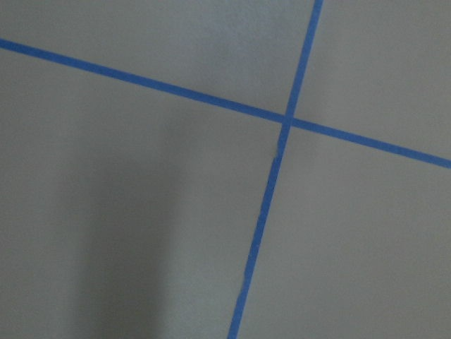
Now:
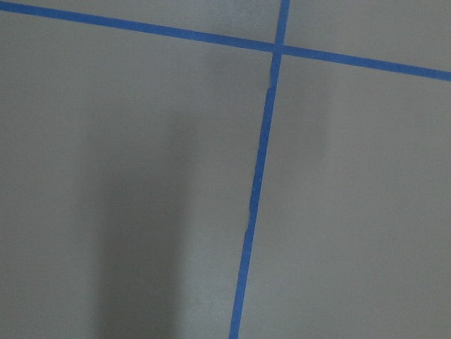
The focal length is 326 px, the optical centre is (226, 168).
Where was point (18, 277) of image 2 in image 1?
out of view
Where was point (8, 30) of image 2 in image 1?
out of view
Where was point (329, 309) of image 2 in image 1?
out of view
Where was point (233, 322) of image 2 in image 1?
out of view
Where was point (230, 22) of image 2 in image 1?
[242, 89]
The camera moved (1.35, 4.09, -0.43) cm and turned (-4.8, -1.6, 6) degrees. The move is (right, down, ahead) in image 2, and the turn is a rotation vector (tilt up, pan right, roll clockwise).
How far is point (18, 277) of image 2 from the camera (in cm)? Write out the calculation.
In image 1: out of view, so can't triangulate
Depth ≈ 35.3 cm
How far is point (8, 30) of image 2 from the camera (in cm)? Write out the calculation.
In image 1: out of view, so can't triangulate
Depth ≈ 35.4 cm
